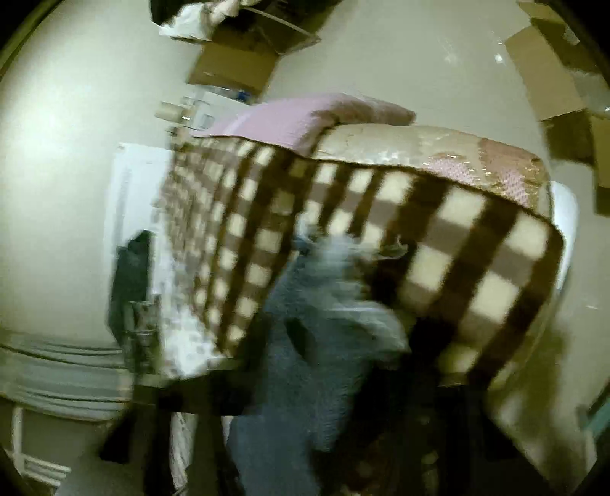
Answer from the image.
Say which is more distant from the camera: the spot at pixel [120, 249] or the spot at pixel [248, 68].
the spot at pixel [120, 249]
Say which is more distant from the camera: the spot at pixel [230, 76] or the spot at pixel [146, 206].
the spot at pixel [146, 206]
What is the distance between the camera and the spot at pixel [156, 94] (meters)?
~1.11 m
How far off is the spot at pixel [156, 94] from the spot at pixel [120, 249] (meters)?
~1.20 m
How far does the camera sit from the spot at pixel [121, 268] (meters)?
~1.25 m
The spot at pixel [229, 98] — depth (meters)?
~1.25 m
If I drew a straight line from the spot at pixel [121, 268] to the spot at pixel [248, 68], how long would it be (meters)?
~1.63 m
